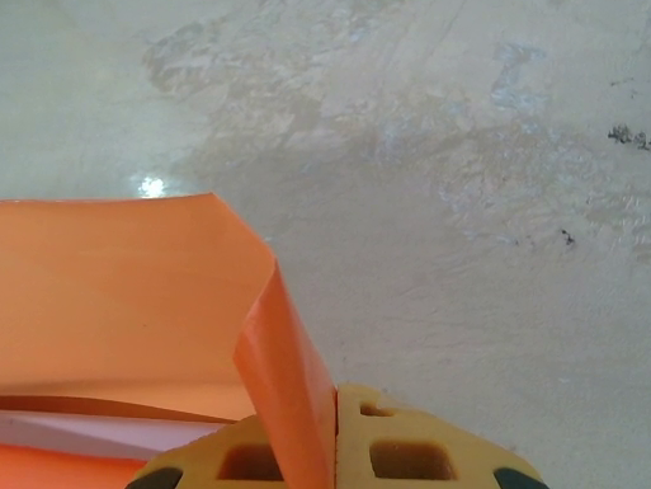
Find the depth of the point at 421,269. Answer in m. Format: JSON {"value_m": 0.262}
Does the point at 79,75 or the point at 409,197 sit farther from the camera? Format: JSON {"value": "point at 79,75"}
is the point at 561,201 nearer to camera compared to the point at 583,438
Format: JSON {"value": false}
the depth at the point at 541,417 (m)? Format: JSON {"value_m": 0.217}
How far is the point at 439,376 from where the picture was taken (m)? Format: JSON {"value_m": 0.236}
